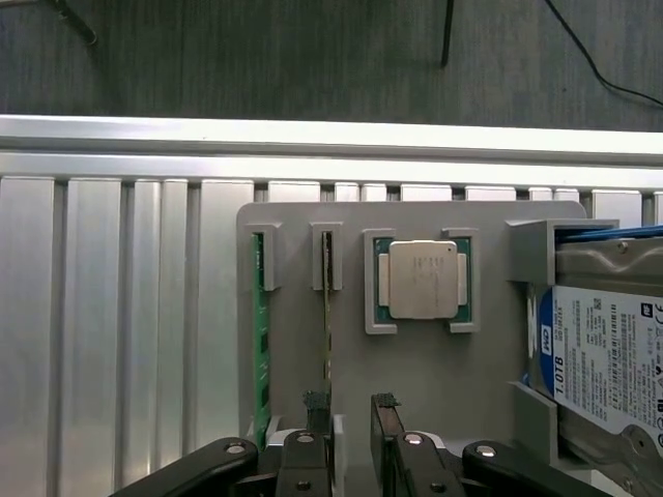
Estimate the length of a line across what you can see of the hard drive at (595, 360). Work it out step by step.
True span ~ 10.0 cm
Opposite edges: (595, 241), (595, 467)
Span in the image = 467 - 241 = 226 px
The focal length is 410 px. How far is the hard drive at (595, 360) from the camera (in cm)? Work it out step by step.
Distance from the camera = focal length * true span / span in the image = 410 * 10.0 / 226 = 18.1 cm
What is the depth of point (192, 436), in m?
0.239
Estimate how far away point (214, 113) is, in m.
1.075
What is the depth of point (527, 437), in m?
0.224
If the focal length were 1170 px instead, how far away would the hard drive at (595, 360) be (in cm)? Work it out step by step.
Distance from the camera = focal length * true span / span in the image = 1170 * 10.0 / 226 = 51.8 cm
